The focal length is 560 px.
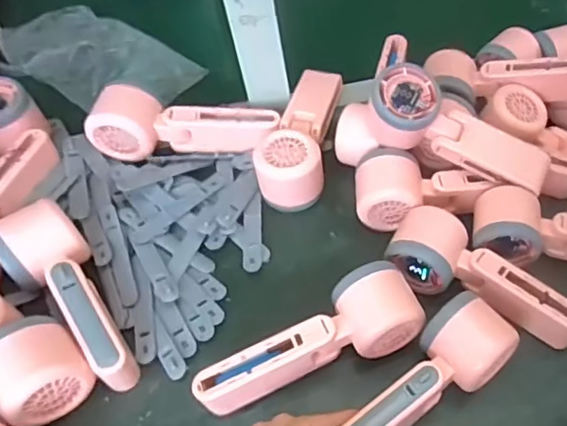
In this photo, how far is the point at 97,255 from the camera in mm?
504

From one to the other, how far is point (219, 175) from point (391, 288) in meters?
0.21

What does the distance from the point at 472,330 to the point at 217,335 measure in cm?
20.0

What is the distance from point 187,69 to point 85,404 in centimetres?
35.8

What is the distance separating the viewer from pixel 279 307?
0.47 meters

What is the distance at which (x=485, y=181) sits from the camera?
473 mm

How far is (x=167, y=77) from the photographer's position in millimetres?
647

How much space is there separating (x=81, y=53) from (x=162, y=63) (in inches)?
2.95

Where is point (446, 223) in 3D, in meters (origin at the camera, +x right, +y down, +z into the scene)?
(0.136, 0.009, 0.448)

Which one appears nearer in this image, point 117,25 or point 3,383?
point 3,383

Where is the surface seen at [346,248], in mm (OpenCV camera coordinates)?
(58, 32, 496)

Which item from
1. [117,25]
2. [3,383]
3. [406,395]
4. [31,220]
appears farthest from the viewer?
[117,25]

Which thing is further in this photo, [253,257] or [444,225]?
[253,257]

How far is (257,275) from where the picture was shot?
1.622 feet

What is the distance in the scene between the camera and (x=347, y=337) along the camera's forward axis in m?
0.42

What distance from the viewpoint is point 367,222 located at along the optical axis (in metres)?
0.49

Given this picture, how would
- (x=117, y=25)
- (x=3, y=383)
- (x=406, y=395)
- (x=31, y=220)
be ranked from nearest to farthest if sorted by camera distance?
(x=406, y=395)
(x=3, y=383)
(x=31, y=220)
(x=117, y=25)

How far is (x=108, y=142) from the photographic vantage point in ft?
1.87

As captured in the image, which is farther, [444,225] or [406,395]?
[444,225]

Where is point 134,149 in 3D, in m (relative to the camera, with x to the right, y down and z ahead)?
(-0.127, -0.056, 0.567)

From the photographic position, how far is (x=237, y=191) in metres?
0.54

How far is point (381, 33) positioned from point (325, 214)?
2.332 feet

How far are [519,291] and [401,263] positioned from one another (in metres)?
0.10
